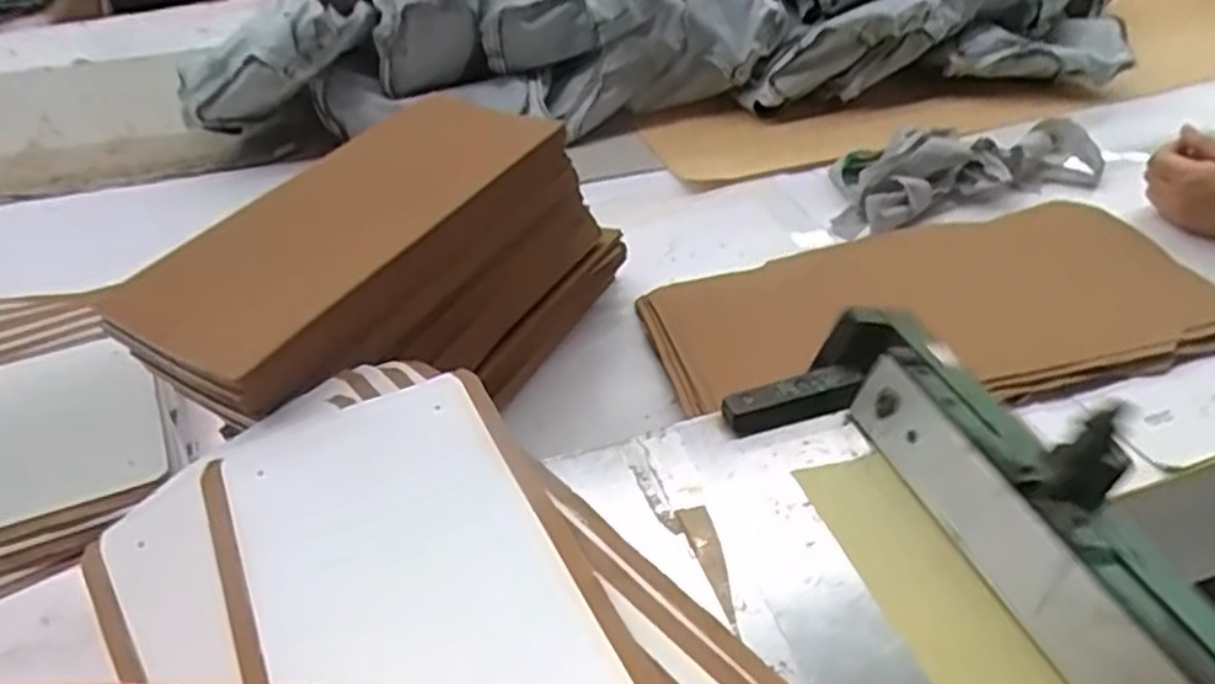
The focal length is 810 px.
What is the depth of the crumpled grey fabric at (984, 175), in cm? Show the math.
Edges: (831, 219), (1105, 161)
Real span ≈ 28.2 cm
Span in pixels = √((1105 − 831)² + (219 − 161)²) = 280 px
Distance = focal length × real span ÷ span in pixels = 810 × 28.2 ÷ 280 = 81.6 cm
